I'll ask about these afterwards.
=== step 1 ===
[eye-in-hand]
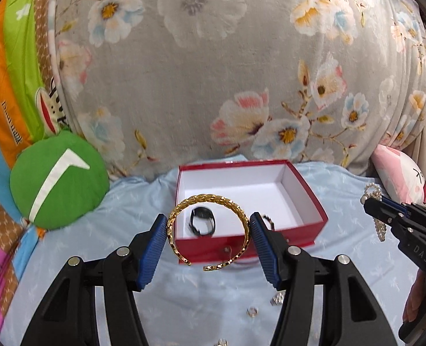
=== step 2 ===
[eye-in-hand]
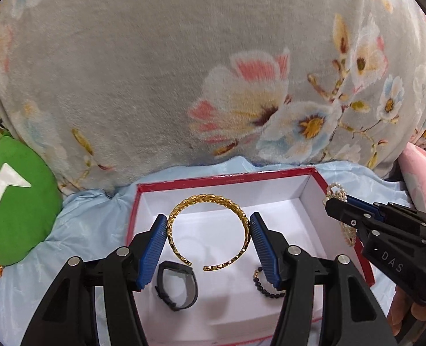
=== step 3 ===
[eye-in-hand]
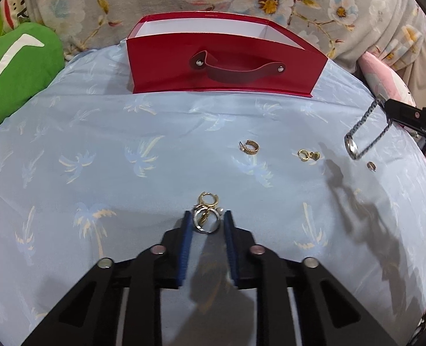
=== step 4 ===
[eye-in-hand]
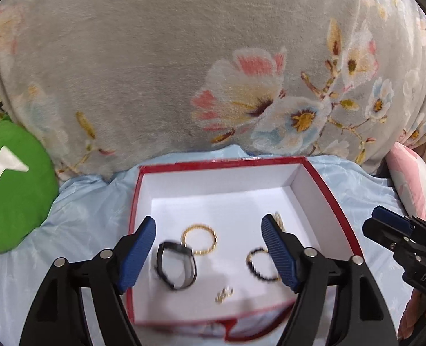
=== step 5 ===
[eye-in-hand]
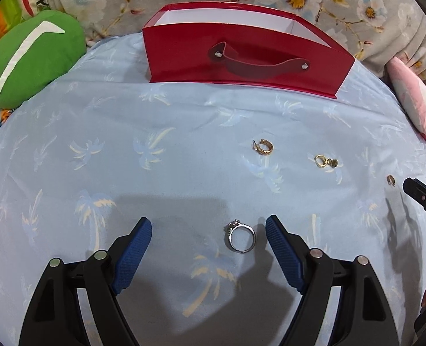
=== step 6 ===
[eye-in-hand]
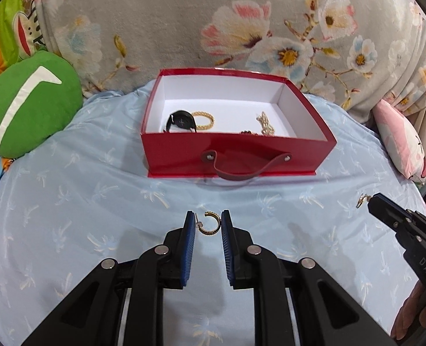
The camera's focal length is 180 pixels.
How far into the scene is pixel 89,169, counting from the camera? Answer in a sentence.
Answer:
Measured from the camera, pixel 89,169 is 10.7in away.
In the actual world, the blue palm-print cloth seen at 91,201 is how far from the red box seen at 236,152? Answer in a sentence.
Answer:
The blue palm-print cloth seen at 91,201 and the red box seen at 236,152 are 9.4in apart.
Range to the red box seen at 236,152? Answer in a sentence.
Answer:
The depth of the red box seen at 236,152 is 10.2in.
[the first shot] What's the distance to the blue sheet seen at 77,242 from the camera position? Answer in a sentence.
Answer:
Looking through the camera, the blue sheet seen at 77,242 is about 13.7in away.
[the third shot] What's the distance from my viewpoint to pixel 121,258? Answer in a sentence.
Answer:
Along the camera's viewing axis, pixel 121,258 is 4.1in out.
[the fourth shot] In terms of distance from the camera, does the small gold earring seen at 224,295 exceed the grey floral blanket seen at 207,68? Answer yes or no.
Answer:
no
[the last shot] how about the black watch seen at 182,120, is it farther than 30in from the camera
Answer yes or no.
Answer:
no
